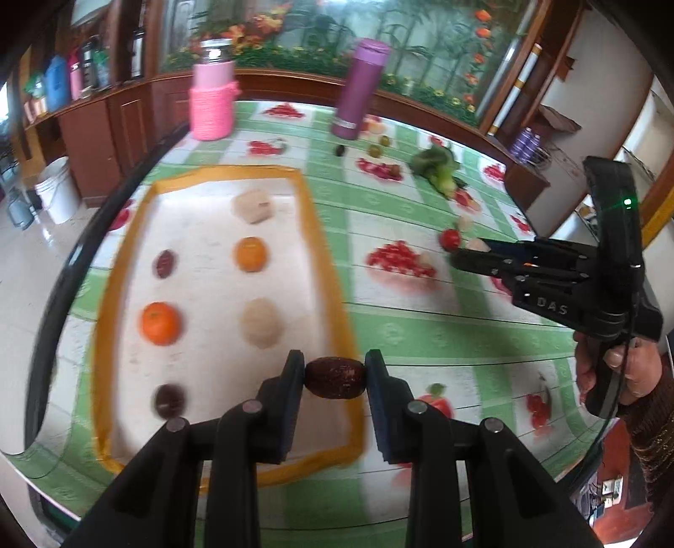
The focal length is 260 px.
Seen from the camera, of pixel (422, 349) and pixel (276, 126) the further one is pixel (276, 126).
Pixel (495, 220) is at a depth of 44.6 cm.
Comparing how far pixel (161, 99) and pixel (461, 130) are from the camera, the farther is pixel (461, 130).
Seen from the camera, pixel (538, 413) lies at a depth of 22.5 cm.
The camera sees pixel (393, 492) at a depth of 15.7 cm.
